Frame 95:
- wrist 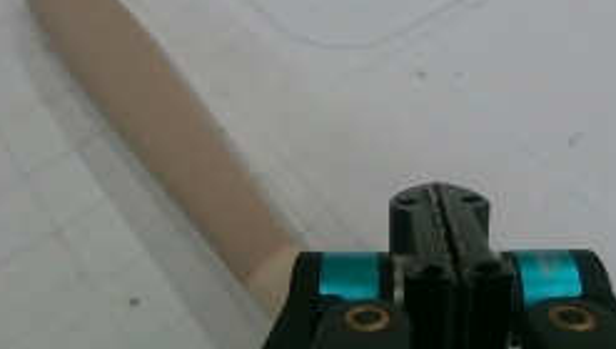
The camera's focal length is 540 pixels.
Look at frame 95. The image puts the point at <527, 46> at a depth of 162 mm.
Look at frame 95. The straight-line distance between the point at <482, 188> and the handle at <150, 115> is 89 mm.
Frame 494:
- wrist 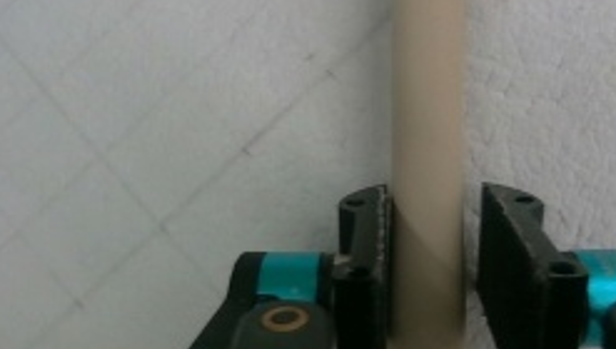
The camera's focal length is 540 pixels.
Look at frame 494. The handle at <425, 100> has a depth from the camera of 91 mm.
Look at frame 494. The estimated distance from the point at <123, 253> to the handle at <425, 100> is 72 mm.
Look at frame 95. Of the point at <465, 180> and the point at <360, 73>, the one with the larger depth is the point at <360, 73>.
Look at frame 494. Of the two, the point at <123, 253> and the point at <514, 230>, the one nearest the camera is the point at <514, 230>.
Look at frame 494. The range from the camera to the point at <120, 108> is 123 mm.
